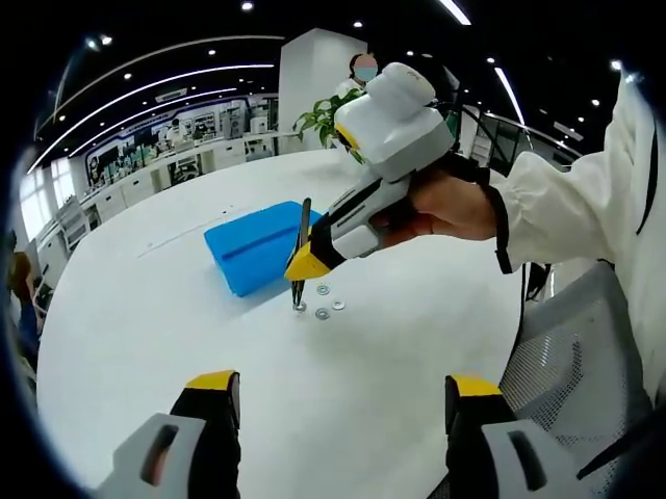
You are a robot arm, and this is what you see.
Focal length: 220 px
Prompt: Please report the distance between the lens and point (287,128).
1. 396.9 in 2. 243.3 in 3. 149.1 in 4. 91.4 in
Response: 4.

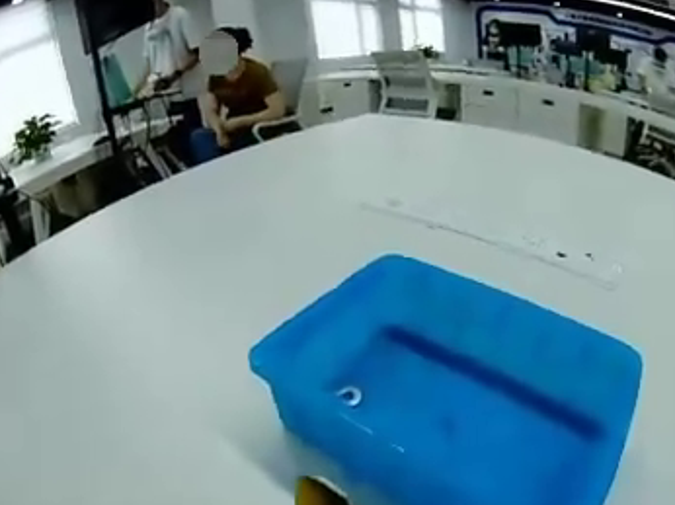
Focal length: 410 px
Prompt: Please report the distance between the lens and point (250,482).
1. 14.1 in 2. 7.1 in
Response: 2.

